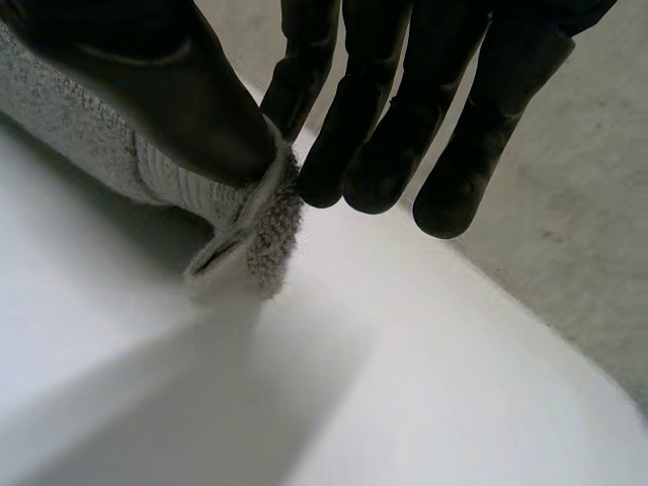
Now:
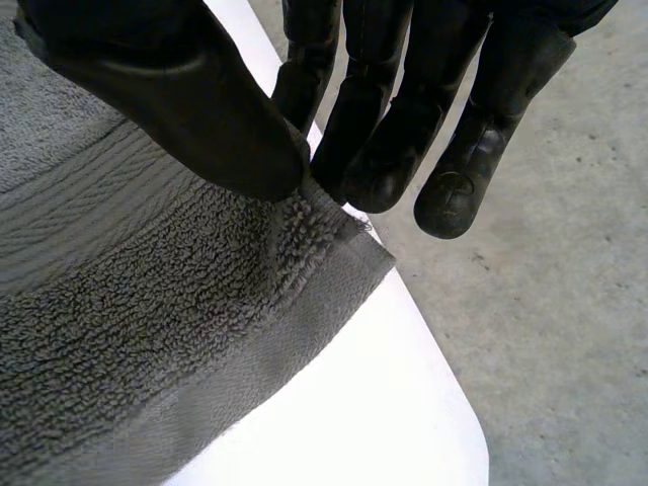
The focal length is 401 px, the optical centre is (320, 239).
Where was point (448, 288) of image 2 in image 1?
[532, 270]
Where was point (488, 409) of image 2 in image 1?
[616, 364]
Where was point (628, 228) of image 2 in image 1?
out of view
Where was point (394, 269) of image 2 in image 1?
[479, 271]
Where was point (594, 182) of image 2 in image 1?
[620, 138]
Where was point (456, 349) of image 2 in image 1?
[562, 320]
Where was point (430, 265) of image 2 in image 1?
[509, 257]
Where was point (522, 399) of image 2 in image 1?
[644, 343]
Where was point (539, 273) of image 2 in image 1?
[607, 229]
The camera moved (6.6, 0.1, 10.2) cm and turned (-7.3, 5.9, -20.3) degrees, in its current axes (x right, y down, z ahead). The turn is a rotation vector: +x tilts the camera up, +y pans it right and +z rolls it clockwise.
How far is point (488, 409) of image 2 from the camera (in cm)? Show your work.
In image 1: (616, 364)
Lens distortion: small
With the camera's turn undone = (616, 364) rotated by (7.3, -5.9, 20.3) degrees = (501, 383)
Parallax in y = 383 - 409 = -26 px
Pixels from centre = 383 - 239 = 144 px
Depth = (focal length * move down - pixels from centre * move ahead) / parallax = (401 * 0.1 - 144 * 10.2) / (-26) = (40.1 - 1468.8) / (-26) = -1428.7 / (-26) = 55.0 cm
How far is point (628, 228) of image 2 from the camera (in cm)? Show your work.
In image 1: out of view, so can't triangulate
Depth ~ 45.8 cm
